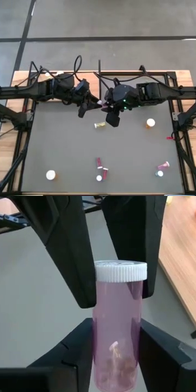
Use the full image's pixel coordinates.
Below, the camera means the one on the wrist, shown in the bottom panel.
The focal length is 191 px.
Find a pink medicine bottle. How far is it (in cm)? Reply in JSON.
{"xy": [115, 332], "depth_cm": 8.5}
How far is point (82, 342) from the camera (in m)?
0.076
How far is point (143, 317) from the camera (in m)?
0.401
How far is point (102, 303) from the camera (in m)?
0.083
